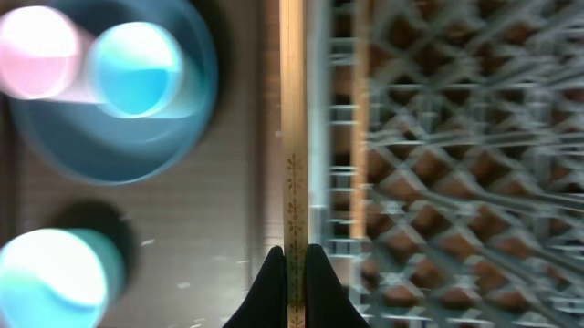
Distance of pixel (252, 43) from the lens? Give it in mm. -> 317
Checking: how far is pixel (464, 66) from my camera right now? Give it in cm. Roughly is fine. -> 28
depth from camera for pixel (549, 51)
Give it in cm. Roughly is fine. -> 27
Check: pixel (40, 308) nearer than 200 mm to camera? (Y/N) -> N.
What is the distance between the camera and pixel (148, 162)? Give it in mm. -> 310
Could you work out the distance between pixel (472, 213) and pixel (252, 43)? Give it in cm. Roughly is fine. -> 28
